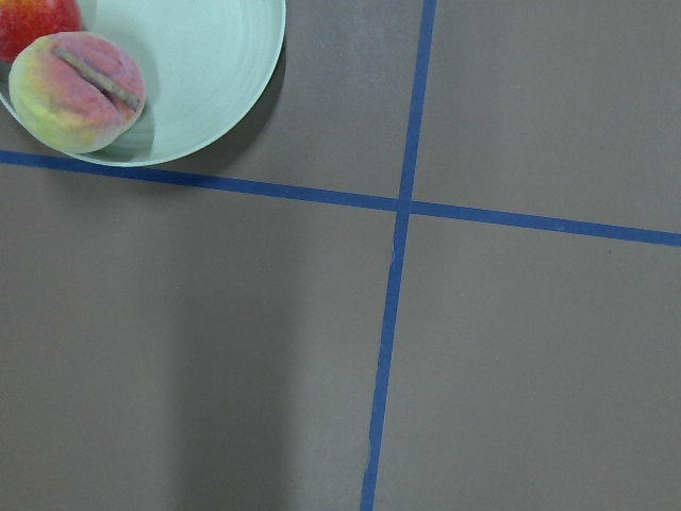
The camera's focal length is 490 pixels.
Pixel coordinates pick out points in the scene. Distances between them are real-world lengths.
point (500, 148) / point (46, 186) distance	36.4 cm
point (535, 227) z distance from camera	39.4 cm
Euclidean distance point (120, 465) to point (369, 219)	27.7 cm
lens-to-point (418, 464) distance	39.1 cm
